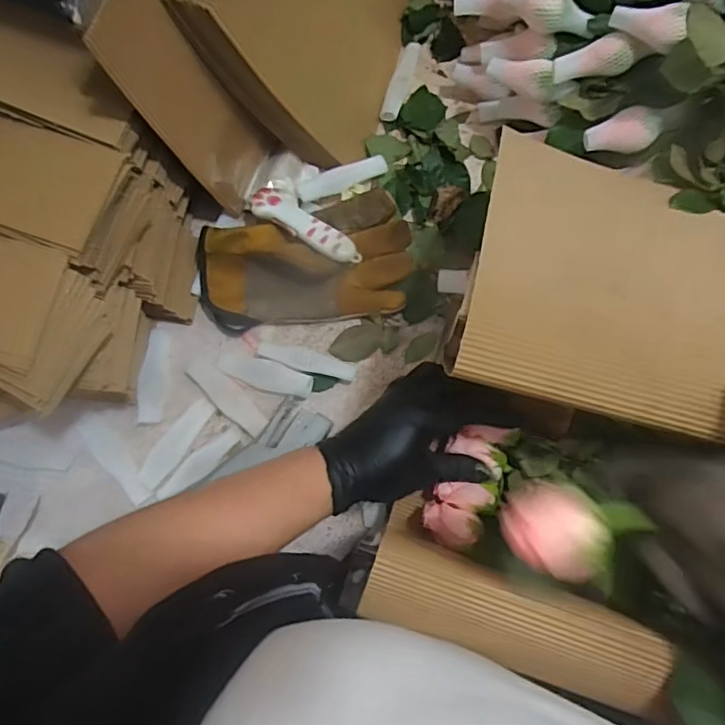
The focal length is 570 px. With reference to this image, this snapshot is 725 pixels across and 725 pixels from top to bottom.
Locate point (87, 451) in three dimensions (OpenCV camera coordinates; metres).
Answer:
(-0.249, 0.081, 0.511)

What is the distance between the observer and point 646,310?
1.097ft

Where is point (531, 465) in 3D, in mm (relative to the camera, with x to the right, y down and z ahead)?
(125, 76, 418)

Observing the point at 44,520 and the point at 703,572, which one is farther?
the point at 44,520

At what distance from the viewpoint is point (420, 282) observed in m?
0.532

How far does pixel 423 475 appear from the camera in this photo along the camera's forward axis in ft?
1.323

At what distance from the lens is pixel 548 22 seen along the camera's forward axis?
0.474 m

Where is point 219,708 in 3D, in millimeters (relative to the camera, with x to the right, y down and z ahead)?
(-45, 110, 179)

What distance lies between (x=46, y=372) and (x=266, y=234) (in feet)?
0.717

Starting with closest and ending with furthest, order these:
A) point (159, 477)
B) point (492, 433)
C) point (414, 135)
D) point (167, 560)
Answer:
point (167, 560) < point (492, 433) < point (159, 477) < point (414, 135)

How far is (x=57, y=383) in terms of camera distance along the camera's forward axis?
1.340ft

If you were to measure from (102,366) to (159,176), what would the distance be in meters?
0.167

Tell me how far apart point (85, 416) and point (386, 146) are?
386mm

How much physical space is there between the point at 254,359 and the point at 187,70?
239 mm

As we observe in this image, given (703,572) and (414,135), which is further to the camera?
(414,135)

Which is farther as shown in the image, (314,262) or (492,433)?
(314,262)

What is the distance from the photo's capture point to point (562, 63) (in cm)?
45.8

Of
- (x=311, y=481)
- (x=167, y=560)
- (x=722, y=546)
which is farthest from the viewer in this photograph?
(x=311, y=481)

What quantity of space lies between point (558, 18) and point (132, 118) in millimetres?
353

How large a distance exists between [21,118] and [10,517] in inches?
13.30

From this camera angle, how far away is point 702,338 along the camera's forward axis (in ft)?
1.055

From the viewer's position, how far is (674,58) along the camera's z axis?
417 millimetres

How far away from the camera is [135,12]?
374 millimetres
